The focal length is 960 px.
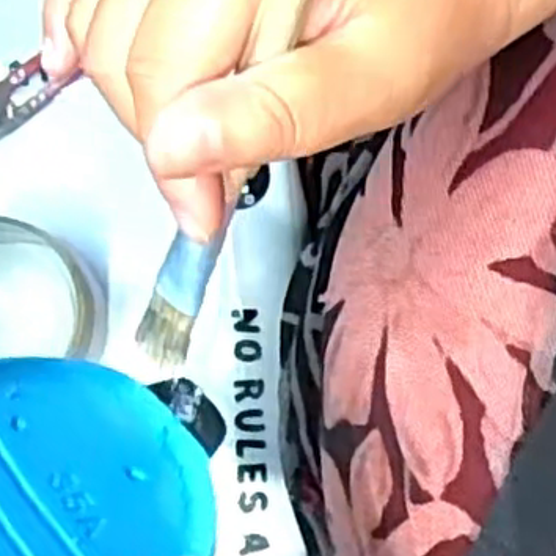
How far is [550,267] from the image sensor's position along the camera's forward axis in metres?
0.279

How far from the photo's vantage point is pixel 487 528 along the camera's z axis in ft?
0.939

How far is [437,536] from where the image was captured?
298mm

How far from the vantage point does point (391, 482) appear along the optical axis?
1.021 feet

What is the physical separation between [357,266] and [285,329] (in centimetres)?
12.5

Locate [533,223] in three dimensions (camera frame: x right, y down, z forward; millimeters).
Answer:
(77, -16, 287)

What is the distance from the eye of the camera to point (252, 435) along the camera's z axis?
453 mm

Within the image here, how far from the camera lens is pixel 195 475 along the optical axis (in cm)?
28.5

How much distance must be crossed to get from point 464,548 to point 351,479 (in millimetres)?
51

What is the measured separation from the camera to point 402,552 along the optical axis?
0.310 metres

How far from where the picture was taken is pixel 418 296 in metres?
0.310

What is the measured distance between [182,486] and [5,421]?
0.055 meters

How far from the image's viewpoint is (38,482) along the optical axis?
251 mm

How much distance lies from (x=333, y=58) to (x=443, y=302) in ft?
0.372

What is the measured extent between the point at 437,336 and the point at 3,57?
290mm

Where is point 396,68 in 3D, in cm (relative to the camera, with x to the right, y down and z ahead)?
(2.8, -4.9, 22.0)

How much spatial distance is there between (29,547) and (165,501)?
0.155 ft

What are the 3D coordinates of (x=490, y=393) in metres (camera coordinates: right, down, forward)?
(0.062, 0.033, 0.285)
